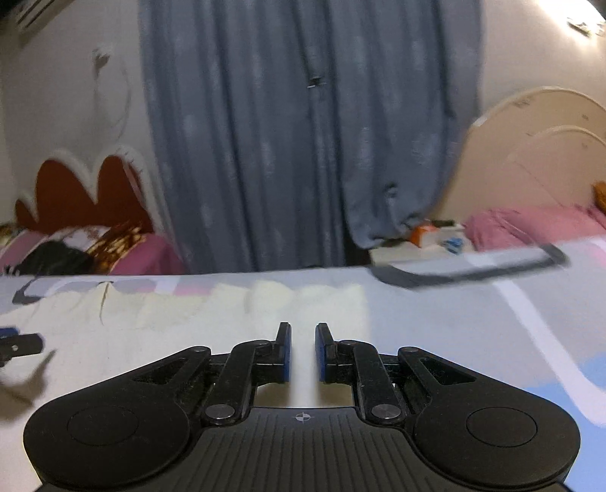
How far away from the viewer does the spot at (518,266) sit?
=> It's roughly 22.2 cm from the lens.
Work out how far the spot at (416,180) is from the camera's viewpoint.
=> Roughly 91.7 cm from the viewpoint.
which one is more distant the spot at (251,69) or the spot at (242,190)
=> The spot at (242,190) is further away.
Depth to the spot at (415,122), please.
=> It's about 84.7 cm away.
What's the z-distance of the spot at (95,198) from the camera?
=> Looks like 113.2 cm.
Tell me the distance between the spot at (162,399) and the spot at (242,190).
=> I'd say 107.2 cm.
Under 2.3 cm from the camera, the spot at (162,399)? Answer yes or no.
=> No.
Tell me how far it is between the spot at (415,122) and the spot at (251,69).
=> roughly 62.0 cm
